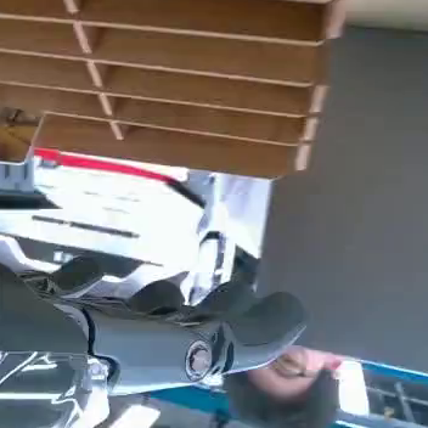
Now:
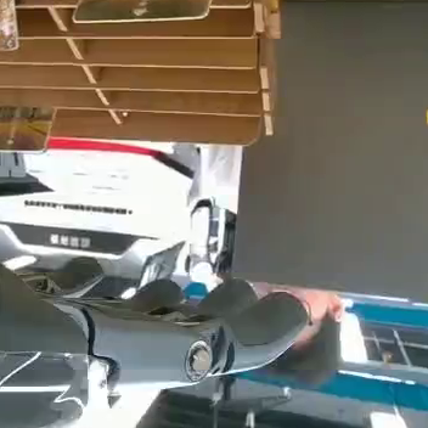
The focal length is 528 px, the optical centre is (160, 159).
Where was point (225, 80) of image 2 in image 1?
[267, 102]
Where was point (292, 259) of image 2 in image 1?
[321, 318]
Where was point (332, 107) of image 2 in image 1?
[378, 146]
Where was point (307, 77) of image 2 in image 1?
[350, 109]
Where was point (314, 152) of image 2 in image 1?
[354, 195]
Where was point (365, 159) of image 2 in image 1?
[413, 209]
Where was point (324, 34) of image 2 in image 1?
[372, 64]
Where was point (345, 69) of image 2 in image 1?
[395, 105]
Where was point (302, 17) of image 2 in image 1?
[348, 43]
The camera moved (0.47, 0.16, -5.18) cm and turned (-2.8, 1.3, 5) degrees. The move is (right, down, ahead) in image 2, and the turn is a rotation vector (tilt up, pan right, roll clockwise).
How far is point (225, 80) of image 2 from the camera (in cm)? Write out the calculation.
Match in image 1: (267, 102)
Lens distortion: small
With the camera's turn undone = (267, 102) rotated by (2.8, -1.3, -5) degrees = (249, 67)
Parallax in x = 249 - 225 = 24 px
Pixels from centre = 249 - 160 = 89 px
Depth = (focal length * move right - pixels from centre * move ahead) / parallax = (528 * 0.47 - 89 * (-5.18)) / 24 = (248.16 - (-461.02)) / 24 = 709.18 / 24 = 29.5 cm
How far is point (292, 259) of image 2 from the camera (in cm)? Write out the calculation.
Match in image 1: (321, 318)
Lens distortion: small
With the camera's turn undone = (321, 318) rotated by (2.8, -1.3, -5) degrees = (318, 276)
Parallax in x = 318 - 292 = 26 px
Pixels from centre = 318 - 160 = 158 px
Depth = (focal length * move right - pixels from centre * move ahead) / parallax = (528 * 0.47 - 158 * (-5.18)) / 26 = (248.16 - (-818.44)) / 26 = 1066.6 / 26 = 41.0 cm
